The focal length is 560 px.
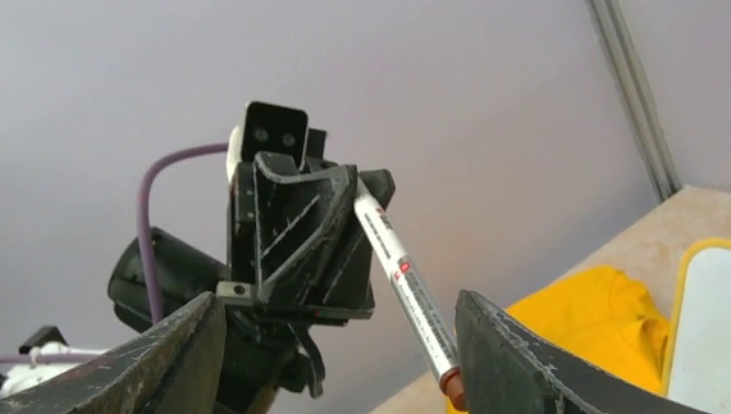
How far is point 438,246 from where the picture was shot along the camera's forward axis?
0.86 m

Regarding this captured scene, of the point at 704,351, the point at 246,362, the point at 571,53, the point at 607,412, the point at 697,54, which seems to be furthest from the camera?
the point at 571,53

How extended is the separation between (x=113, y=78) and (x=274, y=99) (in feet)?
0.66

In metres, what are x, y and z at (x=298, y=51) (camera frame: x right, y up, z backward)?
(-0.089, 0.206, -0.742)

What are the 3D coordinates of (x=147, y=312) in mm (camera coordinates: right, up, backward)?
(-140, -67, -351)

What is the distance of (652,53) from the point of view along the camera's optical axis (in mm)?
843

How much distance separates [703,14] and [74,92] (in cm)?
80.7

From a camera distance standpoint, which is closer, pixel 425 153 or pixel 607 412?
pixel 607 412

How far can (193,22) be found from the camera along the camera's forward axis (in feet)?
2.29

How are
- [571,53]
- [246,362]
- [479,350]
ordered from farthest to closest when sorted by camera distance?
1. [571,53]
2. [246,362]
3. [479,350]

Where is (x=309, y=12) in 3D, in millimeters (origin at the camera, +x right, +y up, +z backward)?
(-75, 256, -737)

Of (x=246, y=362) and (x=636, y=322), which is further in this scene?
(x=636, y=322)

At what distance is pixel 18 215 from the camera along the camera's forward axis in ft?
2.21

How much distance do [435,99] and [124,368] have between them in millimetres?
761

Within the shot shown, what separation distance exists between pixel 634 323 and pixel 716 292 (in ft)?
0.72

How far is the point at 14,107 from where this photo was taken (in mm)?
653

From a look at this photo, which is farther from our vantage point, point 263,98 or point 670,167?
point 670,167

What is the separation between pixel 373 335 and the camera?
854 mm

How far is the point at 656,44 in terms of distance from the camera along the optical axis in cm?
82.9

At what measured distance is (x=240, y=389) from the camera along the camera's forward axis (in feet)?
1.20

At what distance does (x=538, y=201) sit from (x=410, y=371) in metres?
0.34

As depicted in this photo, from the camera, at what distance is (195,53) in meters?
0.70

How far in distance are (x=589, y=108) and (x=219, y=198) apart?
0.59 meters
